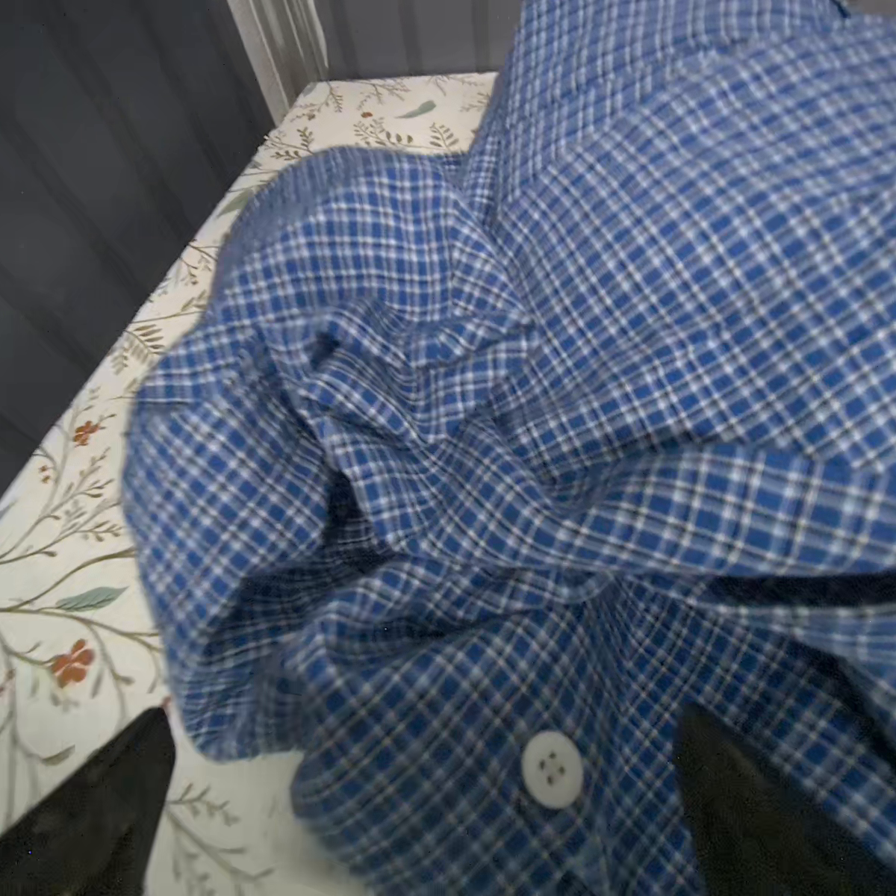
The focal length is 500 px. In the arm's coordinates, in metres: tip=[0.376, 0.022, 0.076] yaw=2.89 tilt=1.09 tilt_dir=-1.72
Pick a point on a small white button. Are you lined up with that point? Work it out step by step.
Small white button: at (552, 773)
Going straight down, the gripper lands at: (425, 744)
Gap right in the picture ~ 0.025 m
Gap up in the picture ~ -0.005 m
Picture right, in the arm's axes = (cos(yaw), sin(yaw)) = (cos(2.89), sin(2.89)) = (-0.969, 0.249)
Picture up, in the arm's axes = (-sin(yaw), cos(yaw)) = (-0.249, -0.969)
Move = gap right * picture right + gap up * picture up = 0.025 * (-0.969, 0.249) + (-0.005) * (-0.249, -0.969) = (-0.023, 0.011) m
Goal = tip + move = (0.376, 0.022) + (-0.023, 0.011) = (0.353, 0.033) m
Distance to move = sqrt((-0.023)**2 + 0.011**2) = 0.025 m
Lined up (within 0.02 m)? 0.025 >= 0.02, so no
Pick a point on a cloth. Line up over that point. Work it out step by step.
Cloth: at (627, 415)
Going straight down, the gripper lands at: (425, 744)
Gap right in the picture ~ 0.055 m
Gap up in the picture ~ 0.069 m
Picture right, in the arm's axes = (cos(yaw), sin(yaw)) = (cos(2.89), sin(2.89)) = (-0.969, 0.249)
Picture up, in the arm's axes = (-sin(yaw), cos(yaw)) = (-0.249, -0.969)
Move = gap right * picture right + gap up * picture up = 0.055 * (-0.969, 0.249) + 0.069 * (-0.249, -0.969) = (-0.070, -0.053) m
Goal = tip + move = (0.376, 0.022) + (-0.070, -0.053) = (0.306, -0.031) m
Distance to move = sqrt((-0.070)**2 + (-0.053)**2) = 0.088 m
Lined up before the move (within 0.02 m)? 0.088 >= 0.02, so no
